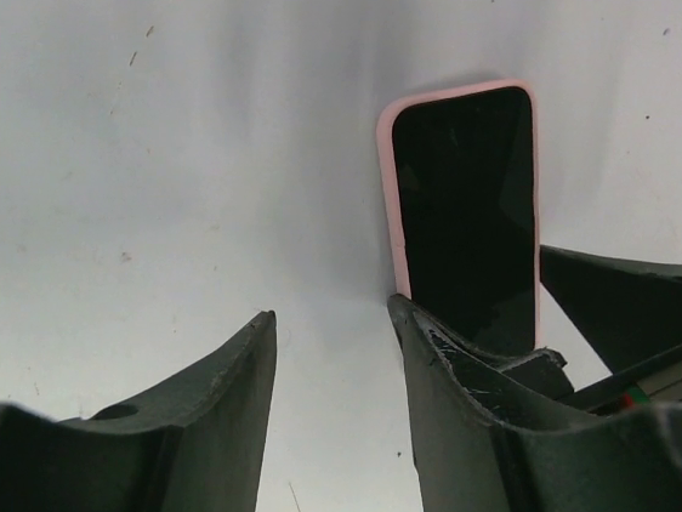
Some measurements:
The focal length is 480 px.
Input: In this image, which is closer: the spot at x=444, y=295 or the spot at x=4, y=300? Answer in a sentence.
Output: Of the spot at x=444, y=295 and the spot at x=4, y=300, the one in front from the camera's view is the spot at x=4, y=300.
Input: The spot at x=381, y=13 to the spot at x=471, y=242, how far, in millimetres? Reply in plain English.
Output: Straight-line distance, the spot at x=381, y=13 to the spot at x=471, y=242: 109 mm.
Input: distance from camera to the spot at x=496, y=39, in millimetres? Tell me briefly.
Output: The depth of the spot at x=496, y=39 is 207 mm.
